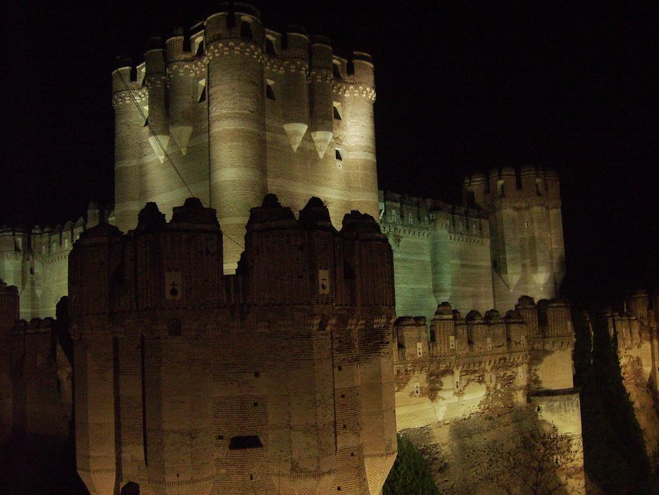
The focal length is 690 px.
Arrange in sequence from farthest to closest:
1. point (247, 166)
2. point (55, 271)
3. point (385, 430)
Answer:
1. point (55, 271)
2. point (247, 166)
3. point (385, 430)

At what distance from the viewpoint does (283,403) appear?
11.7m

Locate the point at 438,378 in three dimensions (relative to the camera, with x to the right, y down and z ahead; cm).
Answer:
(318, 380, 2005)

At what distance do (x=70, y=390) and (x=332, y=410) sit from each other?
8748 mm

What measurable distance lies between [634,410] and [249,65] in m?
21.0

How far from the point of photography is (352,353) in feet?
42.3

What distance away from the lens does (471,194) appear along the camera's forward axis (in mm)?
40290

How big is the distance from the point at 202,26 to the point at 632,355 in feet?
71.3

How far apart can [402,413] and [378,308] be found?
6555 millimetres

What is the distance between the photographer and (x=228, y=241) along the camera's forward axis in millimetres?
18690

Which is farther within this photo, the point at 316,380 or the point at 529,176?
the point at 529,176

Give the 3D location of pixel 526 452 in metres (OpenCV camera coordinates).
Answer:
(6.61, 6.87, 23.08)

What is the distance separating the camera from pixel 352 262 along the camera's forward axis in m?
12.9

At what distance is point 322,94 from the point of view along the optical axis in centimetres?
2124

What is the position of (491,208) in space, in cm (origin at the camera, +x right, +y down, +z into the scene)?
(924, -220, 3938)

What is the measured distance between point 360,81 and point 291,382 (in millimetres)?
13522

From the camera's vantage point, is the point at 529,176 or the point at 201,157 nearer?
the point at 201,157

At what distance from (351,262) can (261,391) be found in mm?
2931

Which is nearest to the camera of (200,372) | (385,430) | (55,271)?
(200,372)

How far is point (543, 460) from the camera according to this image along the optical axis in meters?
22.8

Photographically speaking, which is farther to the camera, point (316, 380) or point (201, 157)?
point (201, 157)

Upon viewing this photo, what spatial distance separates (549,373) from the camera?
24.1 metres

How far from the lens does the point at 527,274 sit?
128ft
